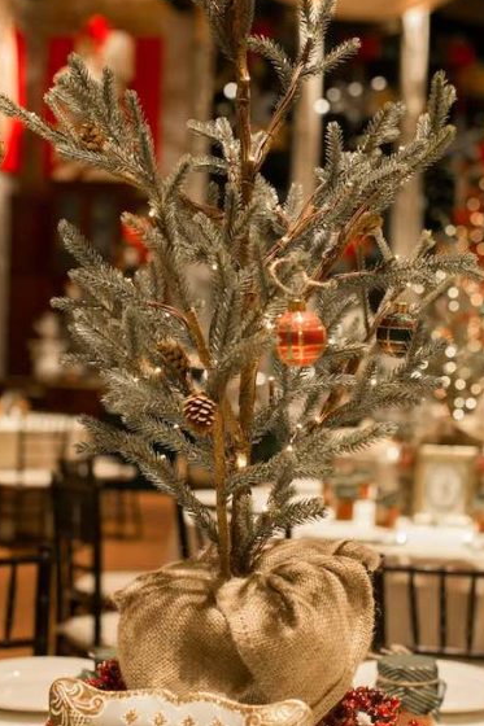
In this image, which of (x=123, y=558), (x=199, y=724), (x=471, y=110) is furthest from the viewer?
(x=471, y=110)

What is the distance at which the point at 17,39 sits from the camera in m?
11.6

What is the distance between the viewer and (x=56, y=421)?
788cm

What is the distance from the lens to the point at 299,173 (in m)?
11.9

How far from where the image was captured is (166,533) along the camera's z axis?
825 cm

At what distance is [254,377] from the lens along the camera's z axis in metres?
1.21

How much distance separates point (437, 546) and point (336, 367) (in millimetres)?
2419

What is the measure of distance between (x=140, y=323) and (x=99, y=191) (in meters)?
10.8

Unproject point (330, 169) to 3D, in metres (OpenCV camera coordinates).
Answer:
(0.09, -0.19, 1.26)

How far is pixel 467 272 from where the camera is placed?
1287mm

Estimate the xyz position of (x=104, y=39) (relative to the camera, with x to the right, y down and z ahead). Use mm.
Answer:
(-1215, -2863, 11239)

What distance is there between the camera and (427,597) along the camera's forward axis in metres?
3.61

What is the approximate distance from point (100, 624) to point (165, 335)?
2.60 m

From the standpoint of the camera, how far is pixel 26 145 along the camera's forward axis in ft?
39.5

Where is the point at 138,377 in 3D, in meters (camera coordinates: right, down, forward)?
(-0.10, 0.01, 1.19)

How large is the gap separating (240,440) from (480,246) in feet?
21.0

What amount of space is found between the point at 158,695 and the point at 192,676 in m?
0.05

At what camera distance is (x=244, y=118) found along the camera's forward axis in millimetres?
1200

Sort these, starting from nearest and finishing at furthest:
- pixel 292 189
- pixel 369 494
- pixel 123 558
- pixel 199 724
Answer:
pixel 199 724 < pixel 292 189 < pixel 369 494 < pixel 123 558

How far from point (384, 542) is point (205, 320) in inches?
93.4

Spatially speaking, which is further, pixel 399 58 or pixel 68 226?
pixel 399 58

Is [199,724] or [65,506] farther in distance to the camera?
[65,506]

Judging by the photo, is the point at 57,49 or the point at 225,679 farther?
the point at 57,49
